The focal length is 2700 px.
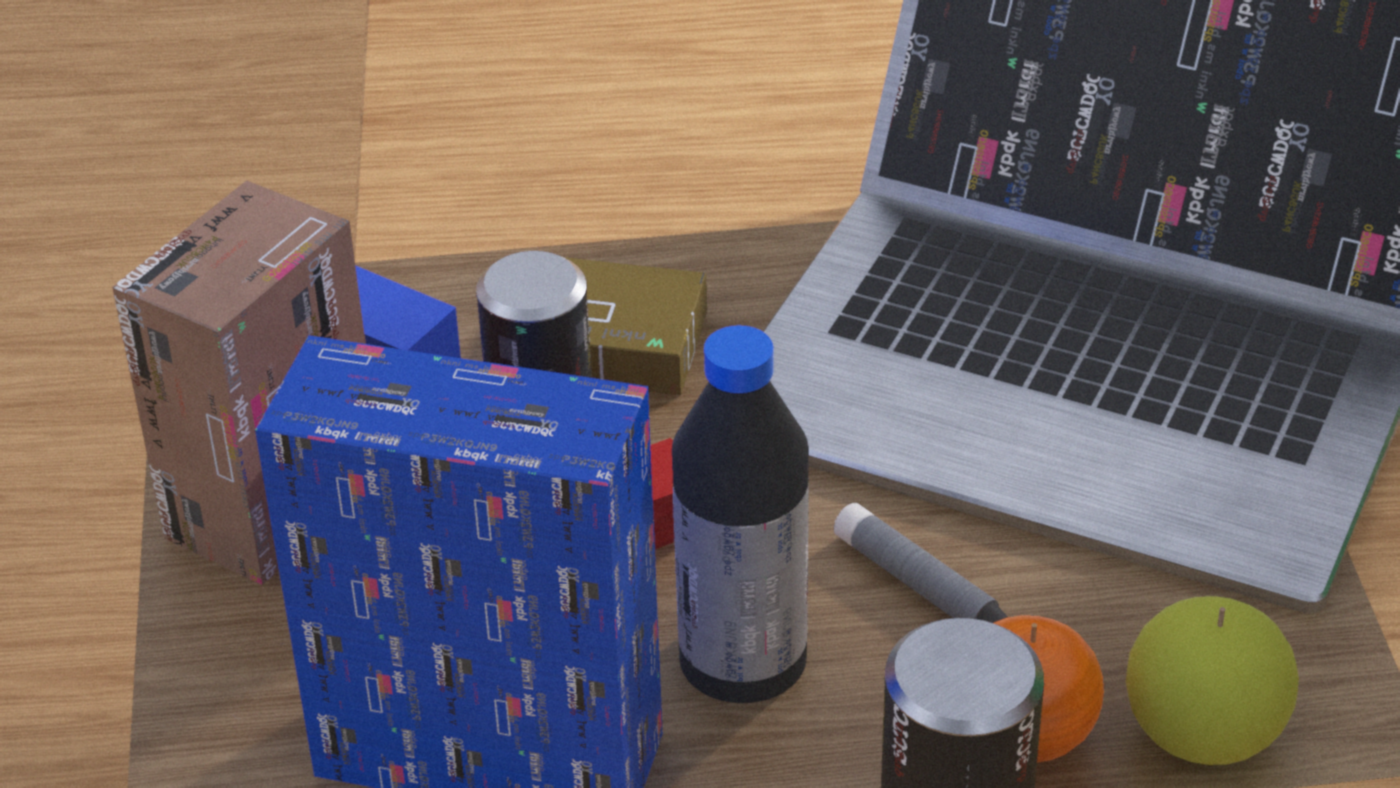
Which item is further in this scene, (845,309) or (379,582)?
(845,309)

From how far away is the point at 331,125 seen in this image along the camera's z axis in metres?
2.719

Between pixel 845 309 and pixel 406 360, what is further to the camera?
pixel 845 309

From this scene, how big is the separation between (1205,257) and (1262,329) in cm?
5.8

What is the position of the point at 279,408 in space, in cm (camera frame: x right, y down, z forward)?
(-17.3, 0.6, 111.1)

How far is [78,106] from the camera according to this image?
9.033ft

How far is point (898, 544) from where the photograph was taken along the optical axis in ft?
4.343

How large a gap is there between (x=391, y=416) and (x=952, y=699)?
257 mm

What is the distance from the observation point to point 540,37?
5.592 feet

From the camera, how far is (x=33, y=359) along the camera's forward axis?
96.44 inches

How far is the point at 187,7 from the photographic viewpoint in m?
2.890

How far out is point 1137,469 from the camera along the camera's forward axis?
4.499ft

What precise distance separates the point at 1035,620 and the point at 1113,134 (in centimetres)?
37.6

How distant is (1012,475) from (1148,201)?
214 millimetres

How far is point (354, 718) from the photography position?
120.7 cm

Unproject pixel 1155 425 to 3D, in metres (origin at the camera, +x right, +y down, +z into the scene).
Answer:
(0.235, 0.016, 1.396)

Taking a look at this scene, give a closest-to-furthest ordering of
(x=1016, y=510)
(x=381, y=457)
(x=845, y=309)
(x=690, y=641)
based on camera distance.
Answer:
(x=381, y=457), (x=690, y=641), (x=1016, y=510), (x=845, y=309)

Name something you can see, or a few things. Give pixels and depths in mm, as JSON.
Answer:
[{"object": "box", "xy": [643, 322], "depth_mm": 1442}]
